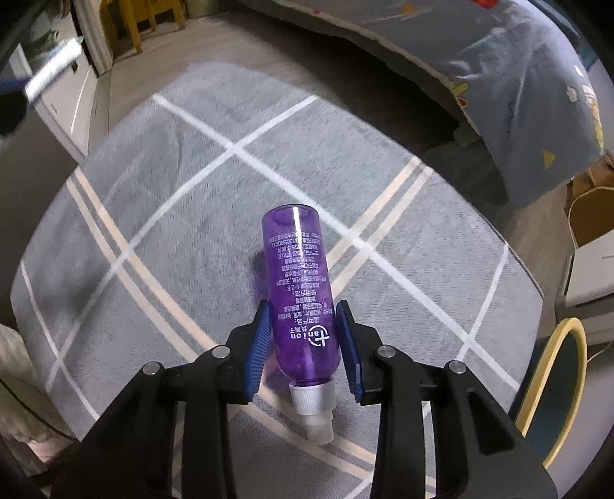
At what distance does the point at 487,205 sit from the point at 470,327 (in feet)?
1.75

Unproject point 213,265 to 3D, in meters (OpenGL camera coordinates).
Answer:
(-0.059, -0.009, -0.147)

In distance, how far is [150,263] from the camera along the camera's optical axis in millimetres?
140

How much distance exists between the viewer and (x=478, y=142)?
0.33m

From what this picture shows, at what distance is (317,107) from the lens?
196 mm

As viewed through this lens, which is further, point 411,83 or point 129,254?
point 411,83

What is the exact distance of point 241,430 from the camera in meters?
0.12

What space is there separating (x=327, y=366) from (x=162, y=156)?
20.0 centimetres

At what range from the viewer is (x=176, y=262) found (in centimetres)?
14.3

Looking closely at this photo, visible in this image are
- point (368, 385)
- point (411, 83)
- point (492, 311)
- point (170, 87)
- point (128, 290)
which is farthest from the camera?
point (411, 83)

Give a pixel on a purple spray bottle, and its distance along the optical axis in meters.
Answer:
(301, 292), 0.104 meters

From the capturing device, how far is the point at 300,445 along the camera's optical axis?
0.12 m

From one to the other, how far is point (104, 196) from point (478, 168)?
24.21 inches

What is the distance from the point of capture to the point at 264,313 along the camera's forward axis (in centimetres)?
10.4

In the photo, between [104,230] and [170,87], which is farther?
[170,87]

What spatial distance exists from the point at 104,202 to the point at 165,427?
0.19m

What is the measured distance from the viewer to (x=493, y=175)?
14.75 inches

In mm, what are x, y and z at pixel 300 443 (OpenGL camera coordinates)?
(-2, -124, -116)
